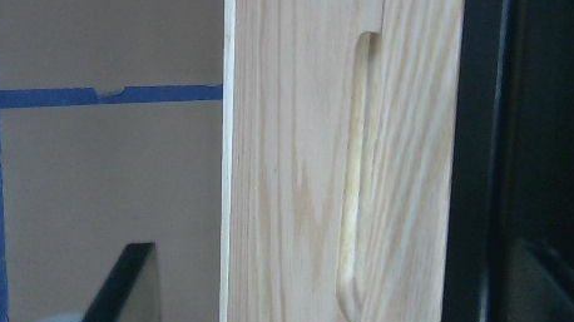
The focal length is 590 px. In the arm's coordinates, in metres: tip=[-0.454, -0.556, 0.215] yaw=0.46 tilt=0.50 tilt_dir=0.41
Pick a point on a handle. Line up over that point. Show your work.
Handle: at (495, 132)
Where the gripper would land: (142, 112)
Offset right in the image ≈ 0.024 m
Offset up in the image ≈ 0.039 m (measured parallel to the ground, though from here the point appears below the landing spot)
Image right, in the arm's axes = (cos(yaw), sin(yaw)) = (cos(0.46), sin(0.46)) = (0.896, 0.444)
Image up, in the arm's axes = (-sin(yaw), cos(yaw)) = (-0.444, 0.896)
Move = offset right * image right + offset up * image up = 0.024 * (0.896, 0.444) + 0.039 * (-0.444, 0.896) = (0.004, 0.046) m
Target = tip + move = (-0.454, -0.556) + (0.004, 0.046) = (-0.450, -0.510) m
Distance to move = sqrt(0.004^2 + 0.046^2) = 0.046 m
Already lined up (within 0.02 m)? 0.046 >= 0.02, so no
